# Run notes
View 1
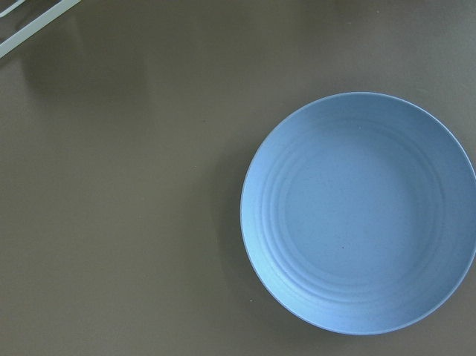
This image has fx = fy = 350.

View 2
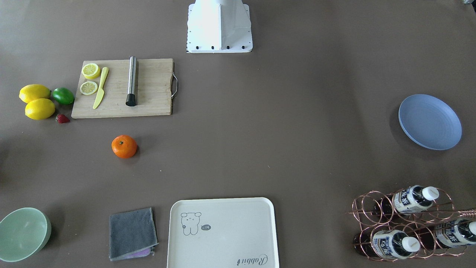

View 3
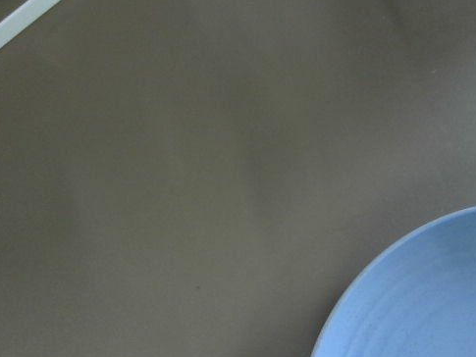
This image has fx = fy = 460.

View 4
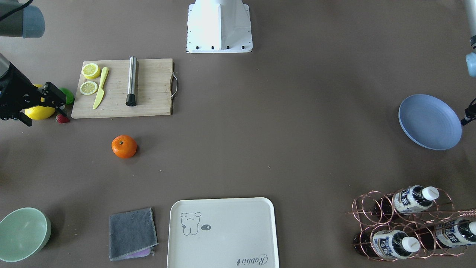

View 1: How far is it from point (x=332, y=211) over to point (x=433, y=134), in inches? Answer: 4.7
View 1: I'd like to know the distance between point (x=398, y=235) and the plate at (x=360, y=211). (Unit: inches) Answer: 1.7
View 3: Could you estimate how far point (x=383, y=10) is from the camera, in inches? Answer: 10.5
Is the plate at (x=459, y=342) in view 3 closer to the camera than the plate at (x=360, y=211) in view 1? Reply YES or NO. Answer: YES.
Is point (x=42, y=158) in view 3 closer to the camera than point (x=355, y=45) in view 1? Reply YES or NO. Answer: YES.
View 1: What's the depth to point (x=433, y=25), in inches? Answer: 13.9
